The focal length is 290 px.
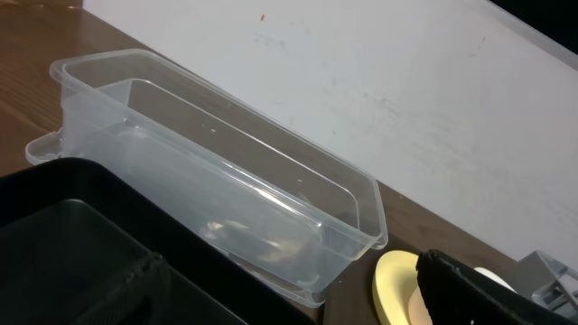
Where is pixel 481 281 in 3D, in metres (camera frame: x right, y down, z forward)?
(0.046, 0.029, 0.071)

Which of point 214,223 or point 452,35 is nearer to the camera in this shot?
point 214,223

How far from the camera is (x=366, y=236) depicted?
0.832 feet

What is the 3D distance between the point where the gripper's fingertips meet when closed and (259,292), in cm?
16.4

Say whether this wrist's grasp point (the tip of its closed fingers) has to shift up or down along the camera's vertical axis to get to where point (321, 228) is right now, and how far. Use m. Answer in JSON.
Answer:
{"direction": "down", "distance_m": 0.024}

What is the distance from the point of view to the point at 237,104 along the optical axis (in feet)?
1.152

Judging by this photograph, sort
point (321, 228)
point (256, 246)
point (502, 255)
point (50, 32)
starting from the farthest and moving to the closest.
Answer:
point (502, 255)
point (50, 32)
point (256, 246)
point (321, 228)

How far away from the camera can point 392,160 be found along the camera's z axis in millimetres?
595

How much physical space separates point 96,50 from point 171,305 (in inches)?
18.31

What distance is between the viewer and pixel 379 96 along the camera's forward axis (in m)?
0.550

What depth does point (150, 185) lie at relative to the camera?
0.271 meters

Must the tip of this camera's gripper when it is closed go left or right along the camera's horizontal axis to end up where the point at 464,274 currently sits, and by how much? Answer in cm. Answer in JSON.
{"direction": "right", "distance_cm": 4.5}

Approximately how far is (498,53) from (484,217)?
32.5cm

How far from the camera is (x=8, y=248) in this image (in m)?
0.210

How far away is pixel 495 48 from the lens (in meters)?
0.486

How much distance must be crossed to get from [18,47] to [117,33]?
0.702 ft

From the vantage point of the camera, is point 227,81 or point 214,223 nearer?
point 214,223

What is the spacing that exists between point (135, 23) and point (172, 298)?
0.560m

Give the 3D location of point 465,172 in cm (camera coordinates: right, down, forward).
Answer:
(34.5, 1.9, 57.9)

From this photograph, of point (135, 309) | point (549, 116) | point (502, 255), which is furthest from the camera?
point (502, 255)

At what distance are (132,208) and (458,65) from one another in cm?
54.0

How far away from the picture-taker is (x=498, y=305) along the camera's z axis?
6.1 cm

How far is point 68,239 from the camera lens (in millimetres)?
233

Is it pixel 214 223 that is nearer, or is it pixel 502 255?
pixel 214 223

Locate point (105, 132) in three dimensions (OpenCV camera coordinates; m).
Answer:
(-0.163, -0.027, 0.254)

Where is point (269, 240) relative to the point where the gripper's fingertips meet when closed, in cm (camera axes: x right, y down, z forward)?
(-2.0, 4.0, 18.6)

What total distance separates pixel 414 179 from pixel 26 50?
67.9 cm
